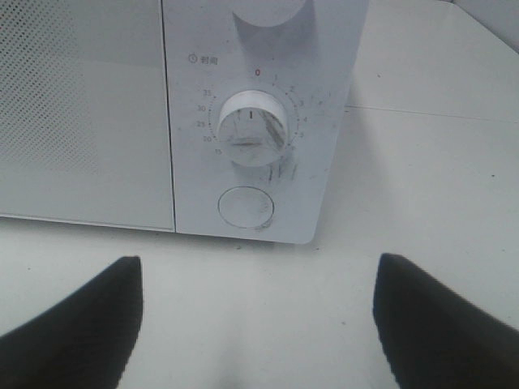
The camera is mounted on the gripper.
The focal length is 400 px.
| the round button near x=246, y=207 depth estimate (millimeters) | 258 |
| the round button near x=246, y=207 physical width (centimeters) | 3.5 |
